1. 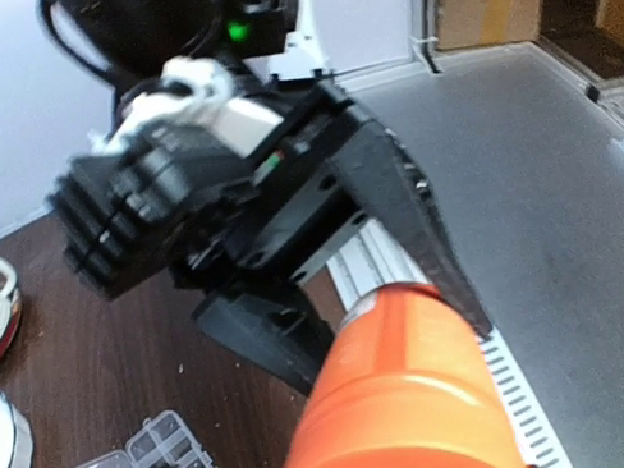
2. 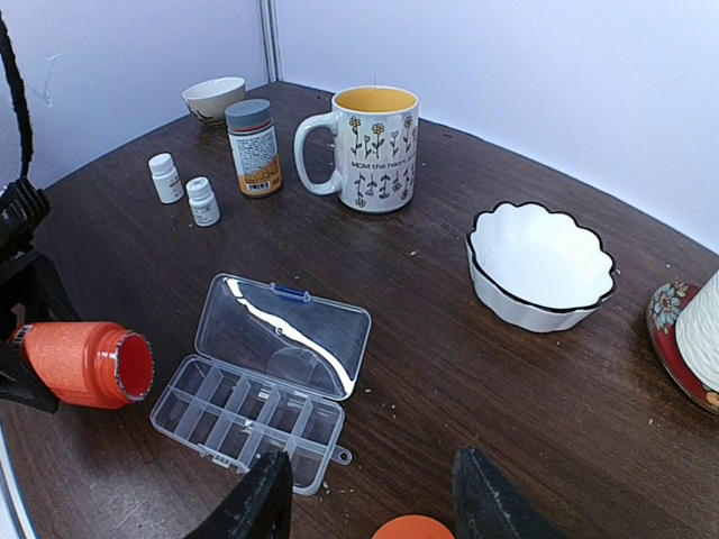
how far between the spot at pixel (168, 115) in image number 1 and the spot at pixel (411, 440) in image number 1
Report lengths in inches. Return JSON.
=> {"answer_in": 3.4}
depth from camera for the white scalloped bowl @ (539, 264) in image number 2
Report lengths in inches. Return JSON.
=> {"answer_in": 13.4}
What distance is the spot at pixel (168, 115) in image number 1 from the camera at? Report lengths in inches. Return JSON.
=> {"answer_in": 3.8}
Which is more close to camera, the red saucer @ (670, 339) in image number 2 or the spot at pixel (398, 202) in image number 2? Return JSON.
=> {"answer": "red saucer @ (670, 339) in image number 2"}
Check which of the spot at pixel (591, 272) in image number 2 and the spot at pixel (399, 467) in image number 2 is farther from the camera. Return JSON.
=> {"answer": "spot at pixel (591, 272) in image number 2"}
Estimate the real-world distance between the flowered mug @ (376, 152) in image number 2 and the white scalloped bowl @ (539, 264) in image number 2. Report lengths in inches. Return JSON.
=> {"answer_in": 7.5}
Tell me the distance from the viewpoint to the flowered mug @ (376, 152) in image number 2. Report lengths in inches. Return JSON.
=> {"answer_in": 13.9}
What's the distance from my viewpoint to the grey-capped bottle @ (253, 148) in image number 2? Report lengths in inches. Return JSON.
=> {"answer_in": 15.5}
